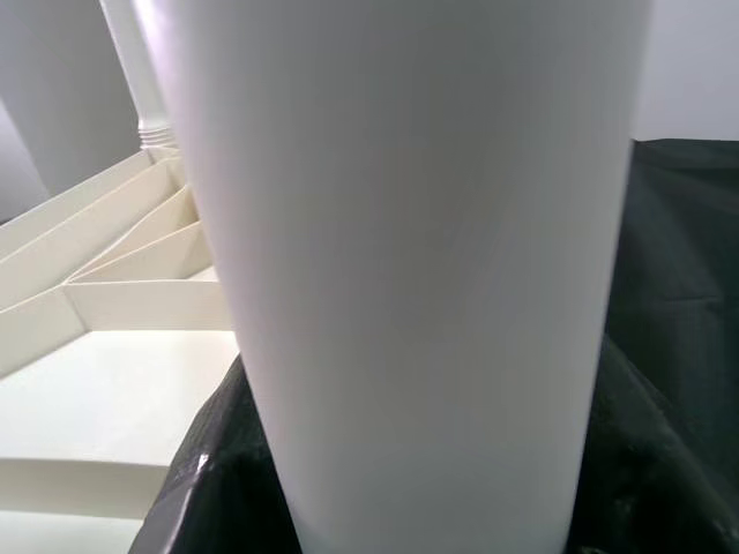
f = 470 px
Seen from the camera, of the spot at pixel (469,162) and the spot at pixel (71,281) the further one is the spot at pixel (71,281).
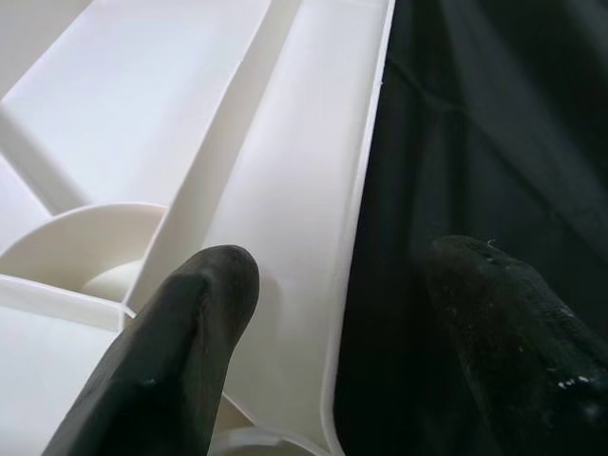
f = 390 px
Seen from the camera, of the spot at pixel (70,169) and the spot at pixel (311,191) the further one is the spot at pixel (70,169).
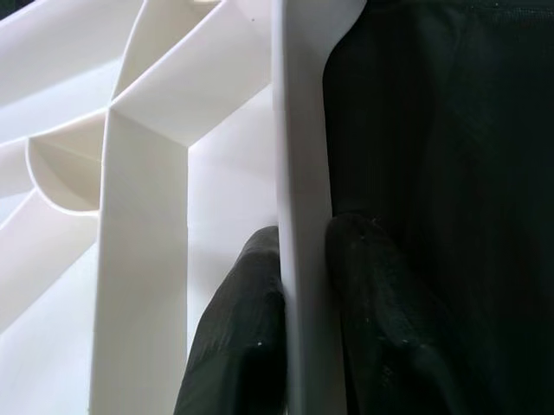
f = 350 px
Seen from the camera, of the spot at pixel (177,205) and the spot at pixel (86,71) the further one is the spot at pixel (86,71).
